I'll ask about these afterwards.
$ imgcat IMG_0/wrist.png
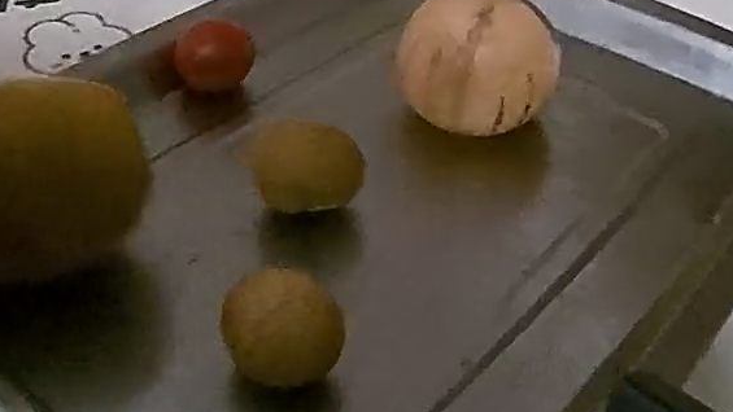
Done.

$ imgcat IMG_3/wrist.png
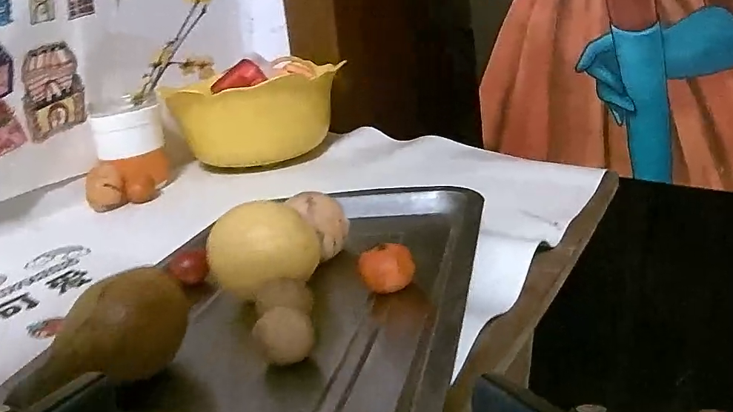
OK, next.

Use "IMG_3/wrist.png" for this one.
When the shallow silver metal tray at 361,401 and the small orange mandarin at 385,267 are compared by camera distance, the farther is the small orange mandarin.
